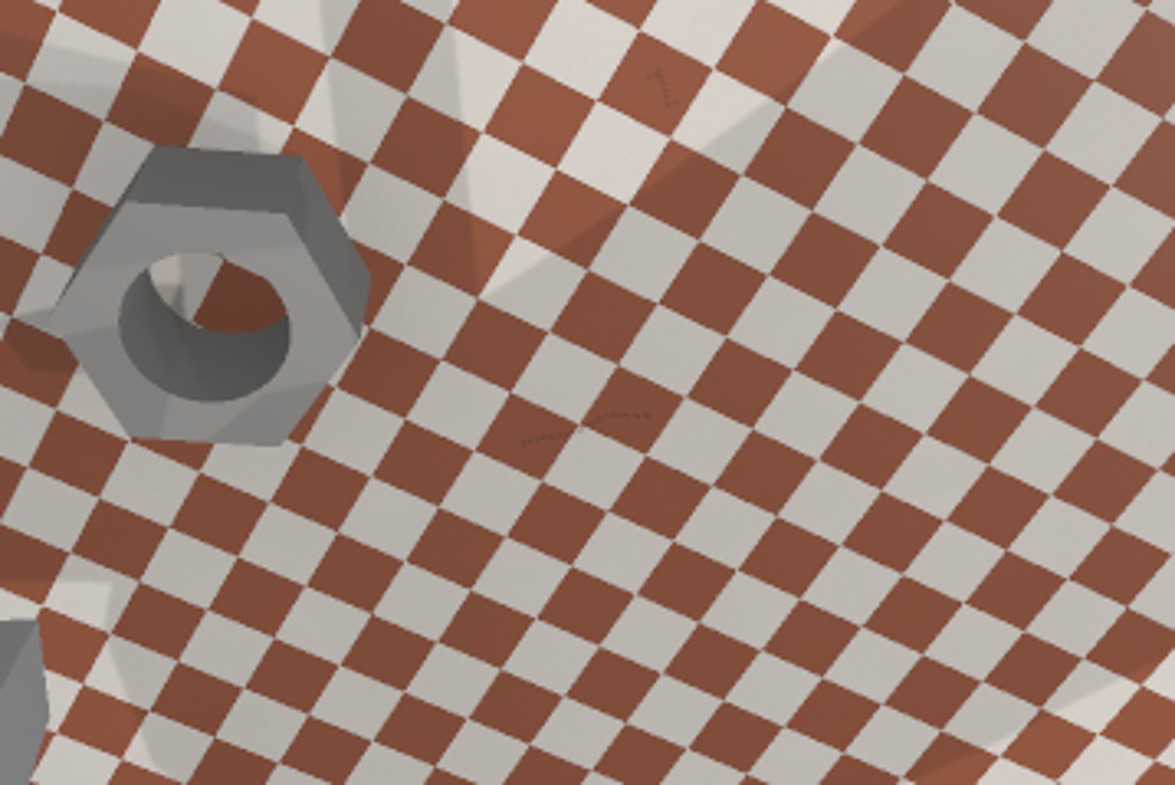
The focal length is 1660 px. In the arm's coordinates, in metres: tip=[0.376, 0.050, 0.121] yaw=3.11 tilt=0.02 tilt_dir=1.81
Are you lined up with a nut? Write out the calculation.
Nut: at (198, 362)
Spot straight below the gripper: (600, 154)
Offset right in the image: about -0.050 m
Offset up in the image: about -0.027 m
Image right, in the arm's axes = (cos(yaw), sin(yaw)) = (cos(3.11), sin(3.11)) = (-1.000, 0.032)
Image up, in the arm's axes = (-sin(yaw), cos(yaw)) = (-0.032, -1.000)
Move = offset right * image right + offset up * image up = -0.050 * (-1.000, 0.032) + (-0.027) * (-0.032, -1.000) = (0.051, 0.025) m
Goal = tip + move = (0.376, 0.050) + (0.051, 0.025) = (0.427, 0.075) m
Distance to move = sqrt(0.051^2 + 0.025^2) = 0.057 m
Lined up (within 0.02 m)? 0.057 >= 0.02, so no
